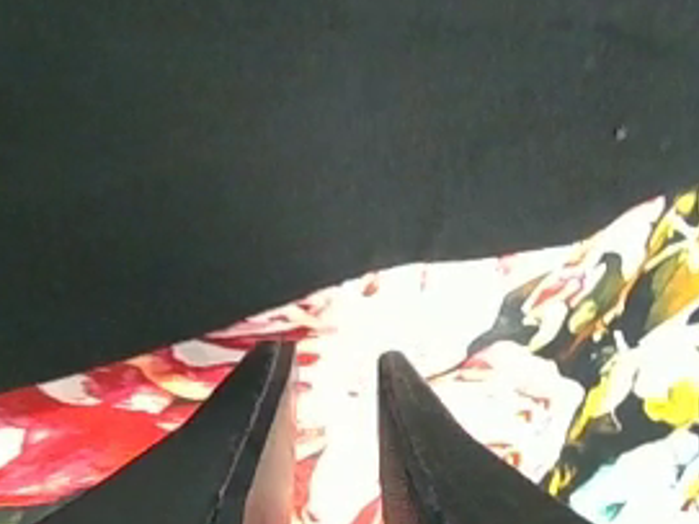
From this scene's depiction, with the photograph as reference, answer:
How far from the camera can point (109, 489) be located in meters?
0.092

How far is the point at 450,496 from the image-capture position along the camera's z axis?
90 millimetres

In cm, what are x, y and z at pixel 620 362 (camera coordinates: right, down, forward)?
(5.2, 1.9, 19.4)

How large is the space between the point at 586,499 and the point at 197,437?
0.443 feet

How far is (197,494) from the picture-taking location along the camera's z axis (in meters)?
0.090

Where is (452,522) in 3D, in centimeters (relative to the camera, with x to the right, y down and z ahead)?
(0.8, 2.1, 8.3)

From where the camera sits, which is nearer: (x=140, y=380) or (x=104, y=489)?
(x=104, y=489)

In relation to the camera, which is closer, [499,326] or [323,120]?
[323,120]

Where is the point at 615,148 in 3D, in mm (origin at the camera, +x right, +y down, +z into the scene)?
(42, -18, 158)

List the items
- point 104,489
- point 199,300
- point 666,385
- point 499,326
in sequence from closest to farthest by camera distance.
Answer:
point 104,489 < point 199,300 < point 499,326 < point 666,385

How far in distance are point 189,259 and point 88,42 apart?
0.036 metres

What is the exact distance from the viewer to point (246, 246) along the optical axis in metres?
0.140

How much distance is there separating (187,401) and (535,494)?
0.073 m

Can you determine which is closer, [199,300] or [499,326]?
[199,300]

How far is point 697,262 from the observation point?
0.603 feet

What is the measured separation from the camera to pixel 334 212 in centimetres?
14.3

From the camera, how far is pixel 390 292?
0.157 meters

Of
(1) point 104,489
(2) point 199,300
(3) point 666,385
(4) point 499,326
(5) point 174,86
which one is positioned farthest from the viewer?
(3) point 666,385

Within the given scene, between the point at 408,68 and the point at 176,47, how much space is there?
0.032 m

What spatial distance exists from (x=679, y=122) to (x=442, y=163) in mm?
43

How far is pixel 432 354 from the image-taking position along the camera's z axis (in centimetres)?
17.0

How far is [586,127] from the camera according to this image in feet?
0.503
